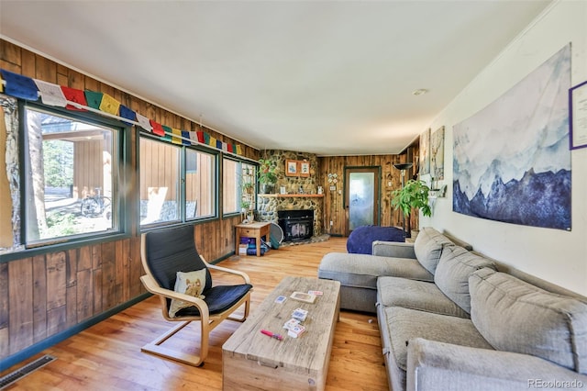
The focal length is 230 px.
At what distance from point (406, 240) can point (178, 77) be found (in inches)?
147

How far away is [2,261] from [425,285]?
129 inches

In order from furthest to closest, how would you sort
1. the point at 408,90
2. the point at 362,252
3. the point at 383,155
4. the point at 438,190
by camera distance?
1. the point at 383,155
2. the point at 362,252
3. the point at 438,190
4. the point at 408,90

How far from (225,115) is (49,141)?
1.86 meters

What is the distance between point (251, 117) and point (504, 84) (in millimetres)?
2768

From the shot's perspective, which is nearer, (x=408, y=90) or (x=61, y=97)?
(x=61, y=97)

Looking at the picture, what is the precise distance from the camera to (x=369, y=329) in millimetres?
2205

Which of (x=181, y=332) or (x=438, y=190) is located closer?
(x=181, y=332)

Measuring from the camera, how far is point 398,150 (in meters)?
5.88

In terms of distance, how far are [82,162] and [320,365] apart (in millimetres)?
2723

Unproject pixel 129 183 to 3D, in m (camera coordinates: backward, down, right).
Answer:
(-2.63, -0.14, -1.84)

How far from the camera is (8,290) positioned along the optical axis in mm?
1688

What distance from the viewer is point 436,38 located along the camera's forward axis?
1626 mm

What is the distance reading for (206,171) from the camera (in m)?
4.18

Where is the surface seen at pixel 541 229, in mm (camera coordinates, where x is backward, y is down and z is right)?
(-1392, 200, 1479)

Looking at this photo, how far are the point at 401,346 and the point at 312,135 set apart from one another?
381cm

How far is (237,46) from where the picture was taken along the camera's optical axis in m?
1.74

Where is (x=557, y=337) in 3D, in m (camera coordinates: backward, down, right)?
(-0.94, 0.57, 1.06)

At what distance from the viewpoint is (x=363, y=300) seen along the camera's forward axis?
2430mm

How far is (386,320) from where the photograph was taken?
1.61 meters

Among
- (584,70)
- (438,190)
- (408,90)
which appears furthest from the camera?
(438,190)

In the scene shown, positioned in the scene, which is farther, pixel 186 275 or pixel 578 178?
pixel 186 275

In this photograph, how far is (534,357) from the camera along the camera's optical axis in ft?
3.16
